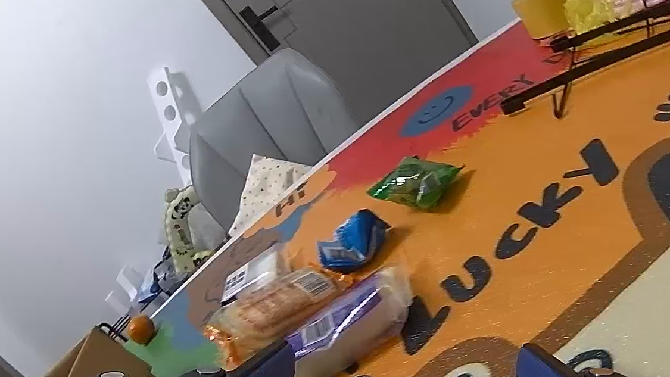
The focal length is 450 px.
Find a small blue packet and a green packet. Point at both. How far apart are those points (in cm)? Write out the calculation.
Small blue packet: pixel (359, 237), depth ≈ 31.5 cm
Green packet: pixel (418, 183), depth ≈ 31.8 cm
Offset in the image plane ≈ 5.7 cm
Depth offset = 31.8 − 31.5 = 0.3 cm
Total distance = √(offset in the image plane² + depth offset²) = √(5.7² + 0.3²) = 5.7 cm
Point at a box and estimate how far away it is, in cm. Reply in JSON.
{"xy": [97, 355], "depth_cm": 33.0}
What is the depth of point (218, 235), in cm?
177.6
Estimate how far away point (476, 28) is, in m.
1.81
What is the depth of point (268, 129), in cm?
109.7
